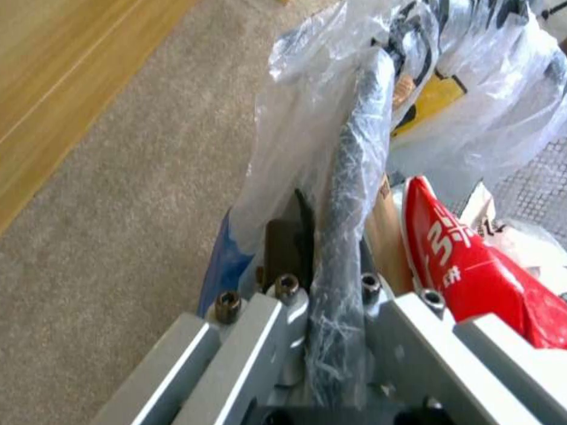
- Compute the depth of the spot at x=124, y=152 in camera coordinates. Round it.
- 43 cm
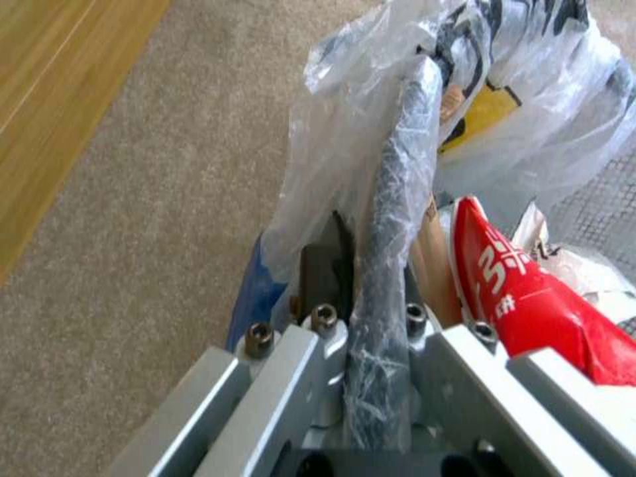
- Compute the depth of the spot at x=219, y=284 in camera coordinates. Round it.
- 37 cm
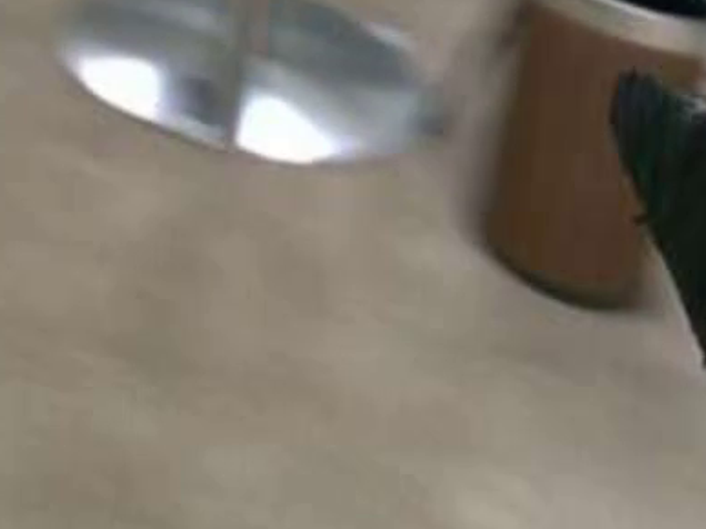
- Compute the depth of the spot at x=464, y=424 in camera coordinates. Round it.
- 84 cm
